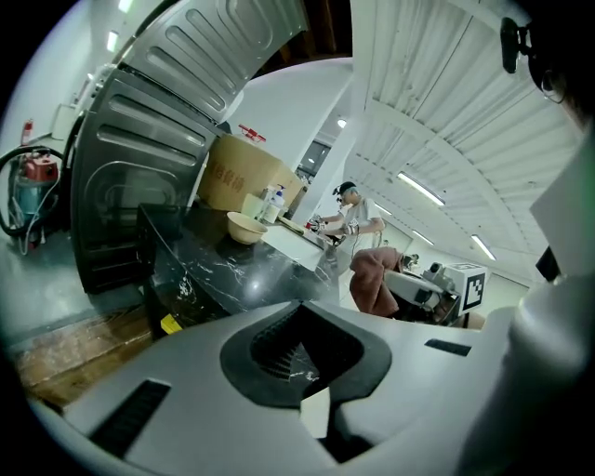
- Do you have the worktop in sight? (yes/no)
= Yes
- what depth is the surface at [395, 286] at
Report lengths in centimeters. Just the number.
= 17.2
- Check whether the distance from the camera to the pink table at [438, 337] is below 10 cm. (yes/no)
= Pink table not visible
